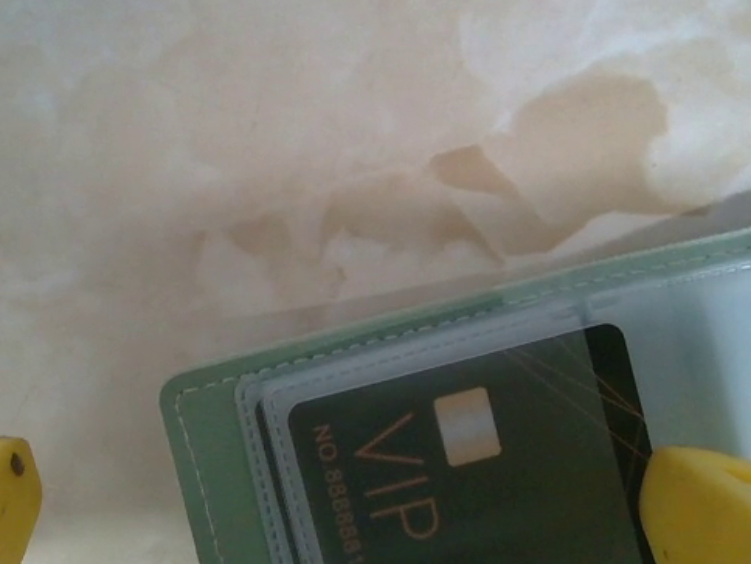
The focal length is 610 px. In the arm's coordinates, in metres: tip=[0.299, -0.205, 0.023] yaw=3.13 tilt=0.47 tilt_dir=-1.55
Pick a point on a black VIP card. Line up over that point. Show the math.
Black VIP card: pixel (501, 494)
Going straight down, the gripper lands at: (339, 473)
Gap right in the picture ≈ 0.025 m
Gap up in the picture ≈ -0.002 m
Picture right, in the arm's axes = (cos(yaw), sin(yaw)) = (cos(3.13), sin(3.13)) = (-1.000, 0.012)
Picture up, in the arm's axes = (-sin(yaw), cos(yaw)) = (-0.012, -1.000)
Move = gap right * picture right + gap up * picture up = 0.025 * (-1.000, 0.012) + (-0.002) * (-0.012, -1.000) = (-0.025, 0.002) m
Target = tip + move = (0.299, -0.205) + (-0.025, 0.002) = (0.274, -0.203) m
Distance to move = sqrt((-0.025)^2 + 0.002^2) = 0.025 m
Lined up already (within 0.02 m)? 0.025 >= 0.02, so no
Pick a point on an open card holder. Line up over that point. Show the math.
Open card holder: pixel (202, 487)
Going straight down, the gripper lands at: (339, 473)
Gap right in the picture ≈ -0.020 m
Gap up in the picture ≈ -0.001 m
Picture right, in the arm's axes = (cos(yaw), sin(yaw)) = (cos(3.13), sin(3.13)) = (-1.000, 0.012)
Picture up, in the arm's axes = (-sin(yaw), cos(yaw)) = (-0.012, -1.000)
Move = gap right * picture right + gap up * picture up = -0.020 * (-1.000, 0.012) + (-0.001) * (-0.012, -1.000) = (0.020, 0.001) m
Target = tip + move = (0.299, -0.205) + (0.020, 0.001) = (0.319, -0.204) m
Distance to move = sqrt(0.020^2 + 0.001^2) = 0.02002 m
Lined up already (within 0.02 m)? 0.02002 >= 0.02, so no
